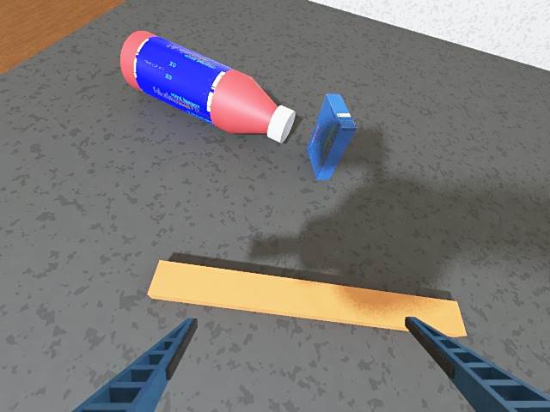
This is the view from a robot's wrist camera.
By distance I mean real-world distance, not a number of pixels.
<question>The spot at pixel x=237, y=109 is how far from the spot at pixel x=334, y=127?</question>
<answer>0.082 m</answer>
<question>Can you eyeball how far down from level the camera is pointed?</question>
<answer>57 deg</answer>
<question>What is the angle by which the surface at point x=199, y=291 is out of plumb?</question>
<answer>90 deg</answer>
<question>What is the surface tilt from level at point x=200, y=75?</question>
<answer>29 deg</answer>
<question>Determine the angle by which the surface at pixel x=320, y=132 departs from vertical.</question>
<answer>0 deg</answer>
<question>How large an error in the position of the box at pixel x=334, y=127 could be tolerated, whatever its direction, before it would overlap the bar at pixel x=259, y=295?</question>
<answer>0.098 m</answer>
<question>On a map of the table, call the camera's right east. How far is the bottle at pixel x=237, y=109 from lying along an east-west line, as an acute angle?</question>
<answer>26 deg</answer>
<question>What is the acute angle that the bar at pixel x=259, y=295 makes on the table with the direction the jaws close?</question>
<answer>6 deg</answer>
